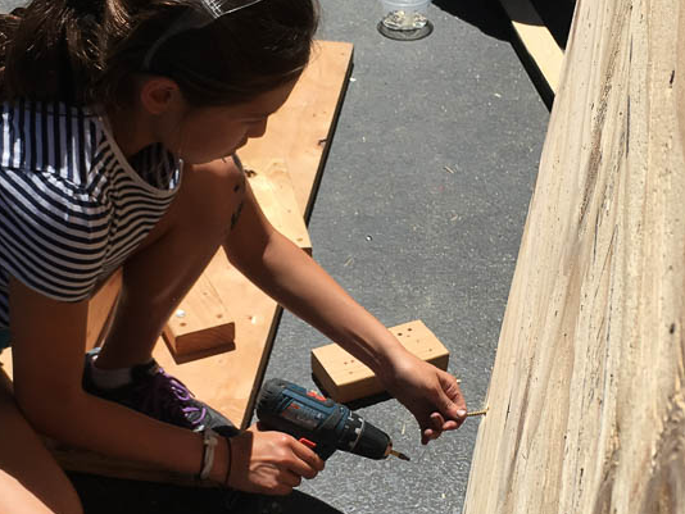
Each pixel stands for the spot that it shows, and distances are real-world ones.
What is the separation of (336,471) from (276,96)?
856 millimetres

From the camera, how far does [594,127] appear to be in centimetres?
93

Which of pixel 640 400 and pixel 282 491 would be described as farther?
pixel 282 491

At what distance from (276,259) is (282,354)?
41 cm

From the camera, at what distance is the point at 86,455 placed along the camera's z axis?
2.26 metres

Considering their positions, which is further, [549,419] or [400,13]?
[400,13]

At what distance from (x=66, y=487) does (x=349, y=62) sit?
6.71 feet

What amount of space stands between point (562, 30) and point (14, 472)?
283cm

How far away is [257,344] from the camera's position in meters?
2.56

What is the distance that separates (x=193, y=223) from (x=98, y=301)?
48 centimetres

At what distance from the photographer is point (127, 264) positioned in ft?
7.39

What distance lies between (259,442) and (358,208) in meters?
1.16

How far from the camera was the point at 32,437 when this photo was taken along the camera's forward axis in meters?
1.99

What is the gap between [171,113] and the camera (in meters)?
1.82

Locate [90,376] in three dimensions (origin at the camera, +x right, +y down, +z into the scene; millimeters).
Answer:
(-513, 243, 2347)

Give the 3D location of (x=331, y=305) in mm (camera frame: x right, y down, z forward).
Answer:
(-22, 96, 2275)

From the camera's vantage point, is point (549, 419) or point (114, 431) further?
point (114, 431)

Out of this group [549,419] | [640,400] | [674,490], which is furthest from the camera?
[549,419]

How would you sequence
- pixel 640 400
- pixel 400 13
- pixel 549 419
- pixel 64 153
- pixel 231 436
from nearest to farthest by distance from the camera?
pixel 640 400, pixel 549 419, pixel 64 153, pixel 231 436, pixel 400 13

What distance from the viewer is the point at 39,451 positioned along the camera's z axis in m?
1.99

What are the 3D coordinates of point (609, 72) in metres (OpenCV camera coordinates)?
(0.21, -0.14, 0.91)

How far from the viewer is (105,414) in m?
2.01

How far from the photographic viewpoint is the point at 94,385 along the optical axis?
2.33m
